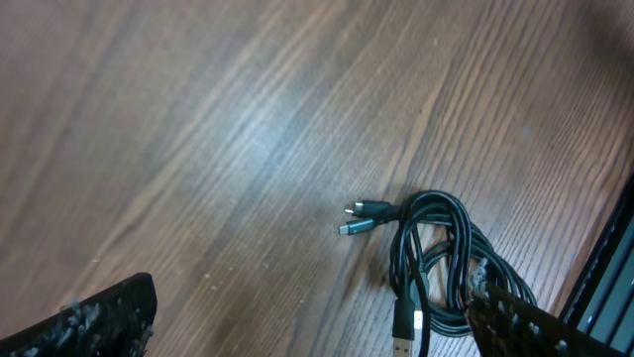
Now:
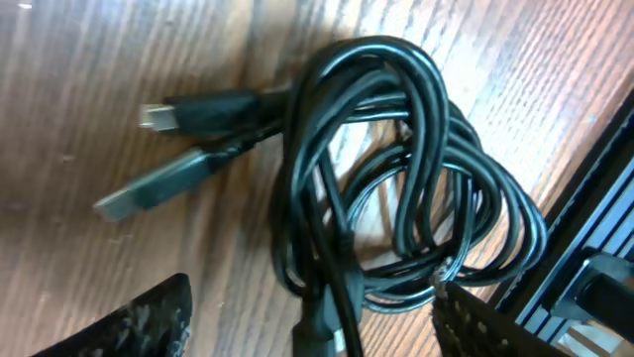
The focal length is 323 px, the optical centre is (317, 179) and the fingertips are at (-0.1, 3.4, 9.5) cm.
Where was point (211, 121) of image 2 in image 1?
[373, 212]
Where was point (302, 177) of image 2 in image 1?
[406, 234]
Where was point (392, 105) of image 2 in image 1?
[444, 219]
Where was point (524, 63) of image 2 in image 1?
[516, 215]
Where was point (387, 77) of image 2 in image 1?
[441, 206]
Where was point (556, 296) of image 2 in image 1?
out of view
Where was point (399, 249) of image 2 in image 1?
[449, 303]
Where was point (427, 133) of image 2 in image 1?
[460, 234]
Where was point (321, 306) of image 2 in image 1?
[408, 288]
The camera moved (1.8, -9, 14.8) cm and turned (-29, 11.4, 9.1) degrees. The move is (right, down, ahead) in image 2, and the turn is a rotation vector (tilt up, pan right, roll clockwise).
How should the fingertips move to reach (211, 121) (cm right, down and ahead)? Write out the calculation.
Same point in image 1: (373, 212)
Lens distortion: small
With the camera's turn undone = (373, 212) rotated by (29, -11.4, -9.1) degrees = (300, 37)
Parallax in x = 300 - 211 = 89 px
Pixels from centre = 300 - 317 = -17 px
Depth = (focal length * move right - pixels from centre * move ahead) / parallax = (323 * 1.8 - (-17) * 14.8) / 89 = (581.4 - (-251.6)) / 89 = 833 / 89 = 9.4 cm
Right of the camera = (x - centre x) * depth / focal length = (211 - 317) * 9.4 / 323 = -3.1 cm
Down from the camera = (y - centre y) * depth / focal length = (121 - 179) * 9.4 / 323 = -1.7 cm
From the fingertips = (right, down, depth) - fingertips = (-3.1, -1.7, 9.4) - (-0.1, 3.4, 9.5) = (-3.0, -5.1, -0.1) cm
Between the fingers? no
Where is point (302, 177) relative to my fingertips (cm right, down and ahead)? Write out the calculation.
Same point in image 1: (406, 234)
Lens distortion: small
With the camera's turn undone = (406, 234) rotated by (29, -11.4, -9.1) degrees = (336, 57)
Parallax in y = 57 - 177 = -120 px
Pixels from centre = 57 - 179 = -122 px
Depth = (focal length * move down - pixels from centre * move ahead) / parallax = (323 * (-9) - (-122) * 14.8) / (-120) = (-2907 - (-1805.6)) / (-120) = -1101.4 / (-120) = 9.2 cm
Right of the camera = (x - centre x) * depth / focal length = (302 - 317) * 9.2 / 323 = -0.4 cm
Down from the camera = (y - centre y) * depth / focal length = (177 - 179) * 9.2 / 323 = -0.1 cm
From the fingertips = (right, down, depth) - fingertips = (-0.4, -0.1, 9.2) - (-0.1, 3.4, 9.5) = (-0.3, -3.5, -0.3) cm
Between the fingers? no
